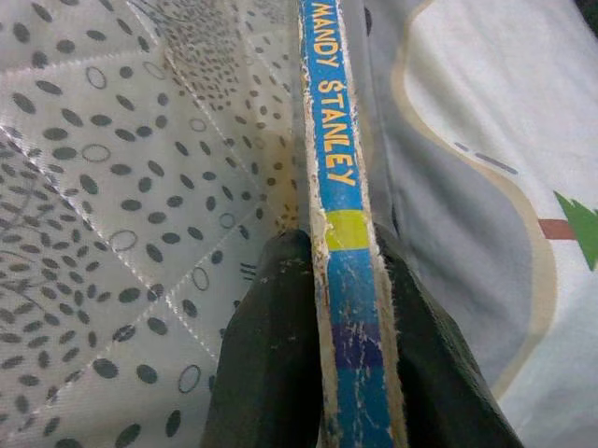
The point at x=491, y=278 or the point at x=136, y=121, which one's closer? Use a full sentence.
Of the point at x=136, y=121 and the point at x=491, y=278, the one in front from the camera's view is the point at x=136, y=121.
The point at x=69, y=240 or the point at x=216, y=269, which one's closer? Use a full sentence.
Of the point at x=216, y=269 and the point at x=69, y=240, the one in front from the camera's view is the point at x=69, y=240.
Estimate the camera's range to the point at x=205, y=368. (Unit: inches) Use a full sentence.
Along the camera's viewing axis, the point at x=205, y=368 is 5.1in out.
Find the real distance, not the image one, between the point at x=216, y=269 and the point at x=136, y=121. (Unit: inches) Use a full sentence.
The distance from the point at x=216, y=269 to the point at x=136, y=121 is 2.6in.
depth of the point at x=165, y=252
(Unit: inches) Use a full sentence.
By my estimate, the point at x=165, y=252 is 5.3in from the camera.
In this picture, how far from the camera is the point at x=167, y=304 (inches)? Use a full sentence.
In this image, the depth of the point at x=167, y=304 is roughly 5.1in.
